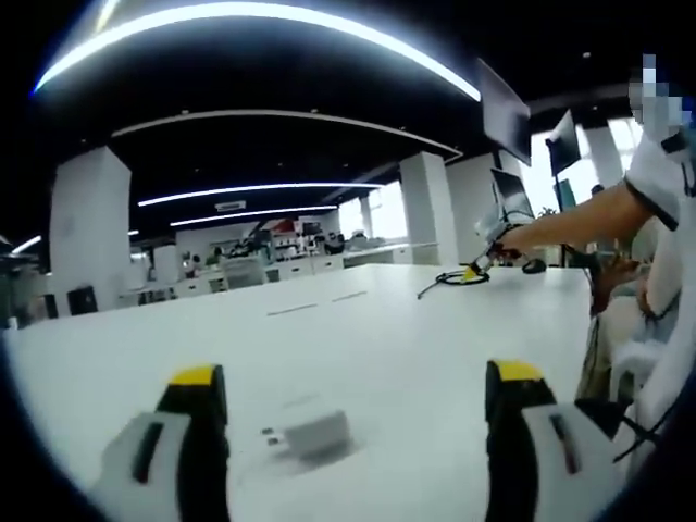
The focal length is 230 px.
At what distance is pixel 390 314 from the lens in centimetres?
45.4

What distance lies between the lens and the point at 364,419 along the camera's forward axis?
168mm

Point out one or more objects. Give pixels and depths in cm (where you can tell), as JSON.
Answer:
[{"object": "black cable", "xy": [455, 277]}, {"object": "small white charger adapter", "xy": [313, 435], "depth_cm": 12.5}, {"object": "white table", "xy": [381, 326], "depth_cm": 39.7}]

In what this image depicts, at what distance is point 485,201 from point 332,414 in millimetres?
5527

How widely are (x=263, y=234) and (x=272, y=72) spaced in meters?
4.689

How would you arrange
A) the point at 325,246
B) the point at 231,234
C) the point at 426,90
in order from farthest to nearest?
the point at 231,234 > the point at 325,246 > the point at 426,90

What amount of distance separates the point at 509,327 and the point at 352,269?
1.079 metres

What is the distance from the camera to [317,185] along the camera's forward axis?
18.098 feet

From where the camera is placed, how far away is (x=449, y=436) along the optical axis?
0.125 m

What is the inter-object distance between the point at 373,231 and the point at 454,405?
625.0 cm

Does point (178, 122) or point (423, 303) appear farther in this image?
point (178, 122)

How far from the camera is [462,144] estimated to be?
4.238 meters

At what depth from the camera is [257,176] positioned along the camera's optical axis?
448.7 centimetres

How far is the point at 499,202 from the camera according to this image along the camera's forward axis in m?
0.758

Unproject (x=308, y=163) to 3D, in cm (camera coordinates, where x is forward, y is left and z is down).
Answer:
(450.8, 93.8, -204.8)

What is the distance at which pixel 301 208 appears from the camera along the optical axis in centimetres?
637.7

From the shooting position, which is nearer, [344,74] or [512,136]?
[512,136]

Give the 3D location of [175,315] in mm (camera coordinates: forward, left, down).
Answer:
(588, 599, 189)
